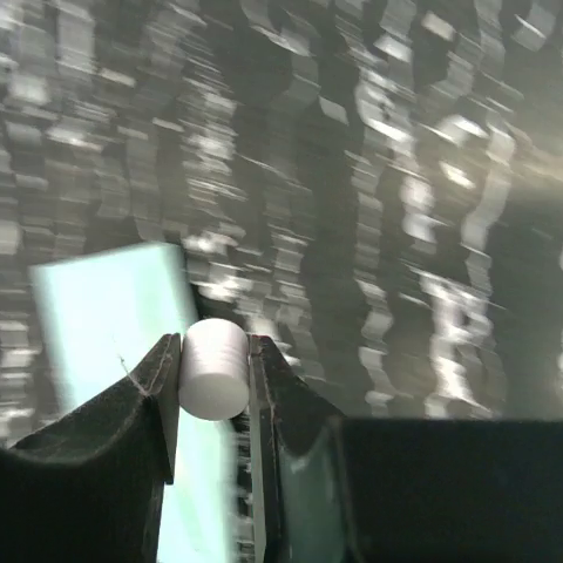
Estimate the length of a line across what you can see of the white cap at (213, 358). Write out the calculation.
Real span ≈ 2.8 cm
Endpoints: (213, 319), (213, 419)
Span in pixels = 419 − 319 = 100 px
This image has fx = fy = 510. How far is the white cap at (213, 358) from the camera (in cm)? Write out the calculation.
Depth = focal length × real span ÷ span in pixels = 510 × 2.8 ÷ 100 = 14.3 cm
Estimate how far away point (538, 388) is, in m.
0.23
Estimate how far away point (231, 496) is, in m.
0.32
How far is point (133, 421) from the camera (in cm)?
8.3
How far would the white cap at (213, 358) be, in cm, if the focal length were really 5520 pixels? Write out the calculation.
Depth = focal length × real span ÷ span in pixels = 5520 × 2.8 ÷ 100 = 154.6 cm
